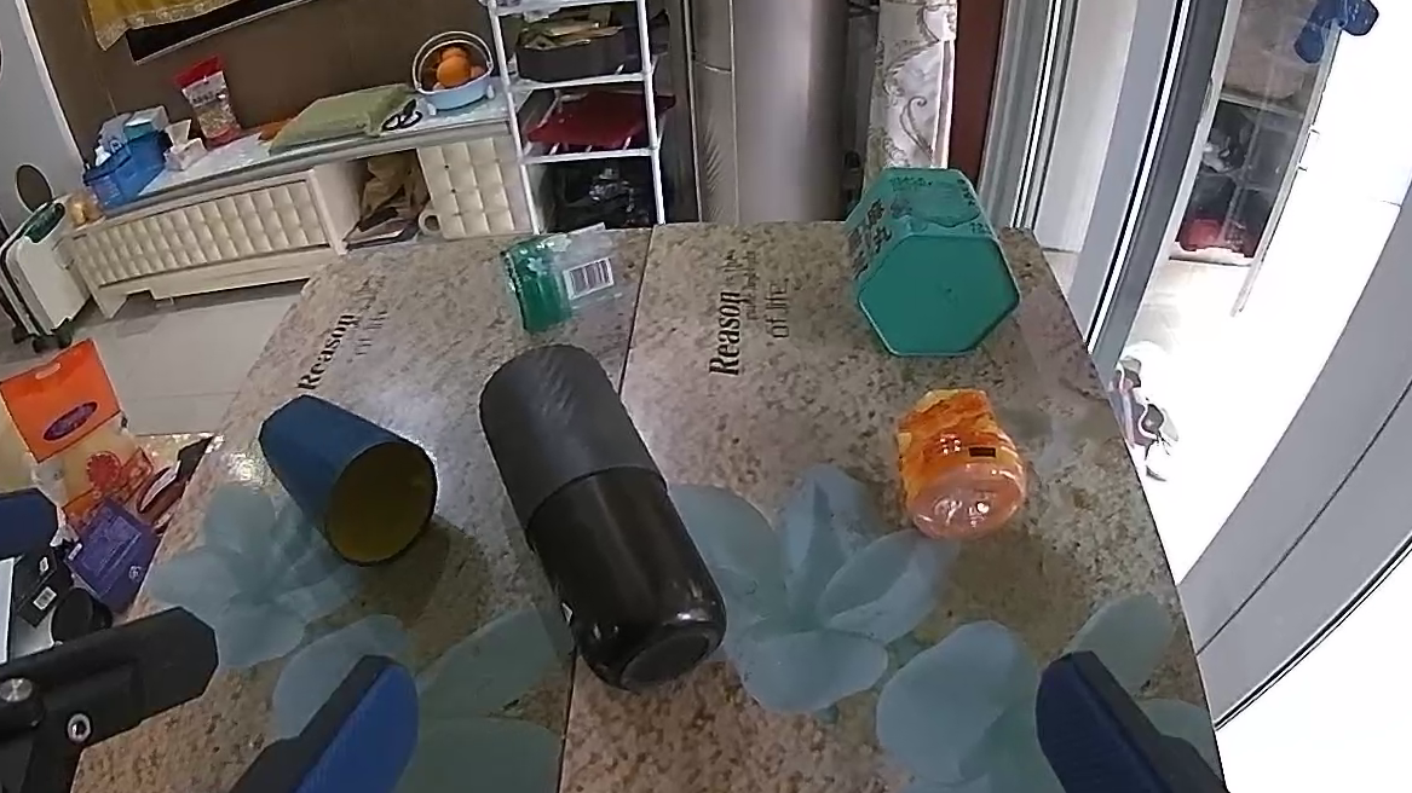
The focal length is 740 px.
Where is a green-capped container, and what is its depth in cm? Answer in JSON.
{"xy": [937, 288], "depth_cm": 45.2}
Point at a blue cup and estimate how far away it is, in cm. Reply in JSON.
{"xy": [364, 484], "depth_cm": 36.9}
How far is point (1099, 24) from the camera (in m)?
1.20
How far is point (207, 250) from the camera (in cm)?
180.6
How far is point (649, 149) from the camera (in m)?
1.56
